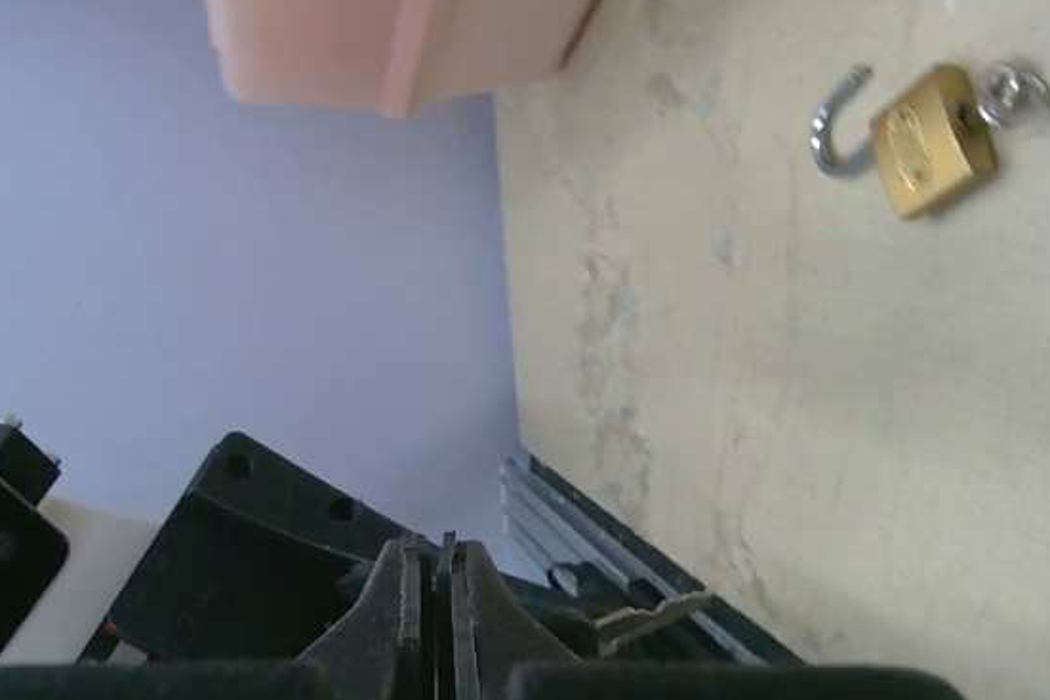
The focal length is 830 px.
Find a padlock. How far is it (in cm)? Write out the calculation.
Location: (927, 149)
Opposite edges: (930, 69), (934, 210)
Size in pixels = sqrt((934 - 930)^2 + (210 - 69)^2) = 141 px
Physical size: about 4.2 cm
Depth = focal length * physical size / size in pixels = 830 * 4.2 / 141 = 24.7 cm
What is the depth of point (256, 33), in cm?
42.8
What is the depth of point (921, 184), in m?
0.252
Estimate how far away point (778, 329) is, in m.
0.352
